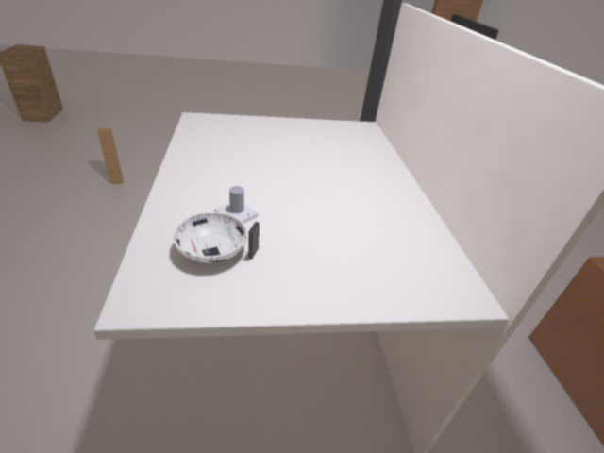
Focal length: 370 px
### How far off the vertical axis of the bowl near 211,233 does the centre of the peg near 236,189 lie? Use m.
0.157

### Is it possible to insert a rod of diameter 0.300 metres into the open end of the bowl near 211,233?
No

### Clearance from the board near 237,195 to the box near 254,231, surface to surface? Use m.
0.091

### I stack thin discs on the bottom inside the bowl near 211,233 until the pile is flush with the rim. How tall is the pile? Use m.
0.040

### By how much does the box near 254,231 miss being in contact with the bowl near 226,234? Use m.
0.008

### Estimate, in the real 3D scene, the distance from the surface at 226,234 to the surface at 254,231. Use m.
0.116

